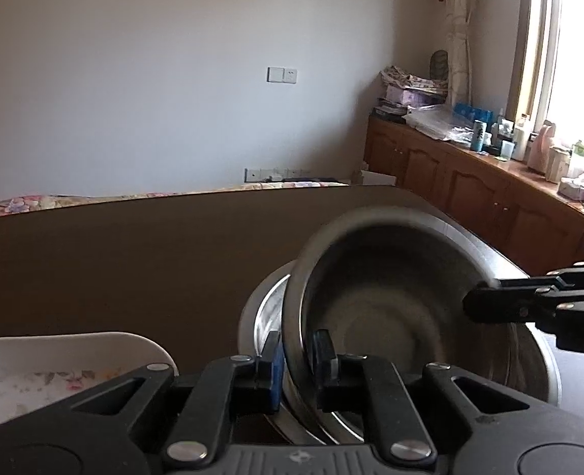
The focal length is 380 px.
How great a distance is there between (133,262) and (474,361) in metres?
0.259

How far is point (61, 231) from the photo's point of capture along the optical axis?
0.320 meters

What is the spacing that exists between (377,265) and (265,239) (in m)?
0.185

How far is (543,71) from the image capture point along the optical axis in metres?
1.364

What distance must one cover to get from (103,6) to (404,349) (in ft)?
6.396

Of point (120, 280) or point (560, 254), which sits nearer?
point (120, 280)

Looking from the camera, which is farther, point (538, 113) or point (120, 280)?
point (538, 113)

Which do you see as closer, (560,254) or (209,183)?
(560,254)

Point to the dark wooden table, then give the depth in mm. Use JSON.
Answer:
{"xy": [95, 266], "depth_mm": 279}

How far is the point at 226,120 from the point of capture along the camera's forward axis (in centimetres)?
187.0

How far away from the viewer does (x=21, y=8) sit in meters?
1.225

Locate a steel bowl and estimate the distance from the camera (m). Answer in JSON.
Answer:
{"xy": [400, 297], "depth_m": 0.179}

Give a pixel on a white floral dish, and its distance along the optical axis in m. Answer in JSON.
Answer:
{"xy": [44, 373], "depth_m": 0.172}

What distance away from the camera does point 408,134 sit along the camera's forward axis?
1.755m

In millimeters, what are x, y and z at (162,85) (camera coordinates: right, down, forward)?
(-648, -762, 1685)

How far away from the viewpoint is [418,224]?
165 mm

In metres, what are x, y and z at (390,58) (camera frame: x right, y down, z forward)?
(0.560, -1.037, 1.942)

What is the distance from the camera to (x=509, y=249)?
1.229 metres

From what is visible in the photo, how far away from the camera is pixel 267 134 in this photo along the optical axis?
197.3cm

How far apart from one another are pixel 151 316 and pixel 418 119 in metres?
1.717
